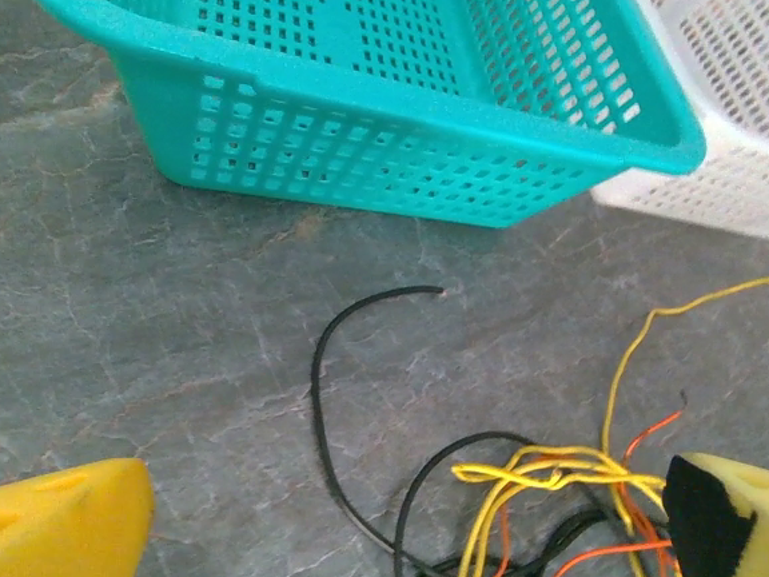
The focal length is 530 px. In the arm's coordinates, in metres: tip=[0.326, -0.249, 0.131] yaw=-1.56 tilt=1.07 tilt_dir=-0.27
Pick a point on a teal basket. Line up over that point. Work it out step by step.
Teal basket: at (414, 116)
Going straight down, the gripper lands at: (263, 546)
Gap right in the picture ≈ 0.010 m
Gap up in the picture ≈ 0.112 m
Picture right, in the arm's axes = (cos(yaw), sin(yaw)) = (cos(-1.56), sin(-1.56)) = (0.011, -1.000)
Picture up, in the arm's axes = (-sin(yaw), cos(yaw)) = (1.000, 0.011)
Move = gap right × picture right + gap up × picture up = 0.010 × (0.011, -1.000) + 0.112 × (1.000, 0.011) = (0.112, -0.009) m
New position = tip + move = (0.326, -0.249) + (0.112, -0.009) = (0.438, -0.258) m
Distance to move = √(0.112² + (-0.009)²) = 0.112 m
Lined up before moving (within 0.02 m)? 0.112 ≥ 0.02, so no
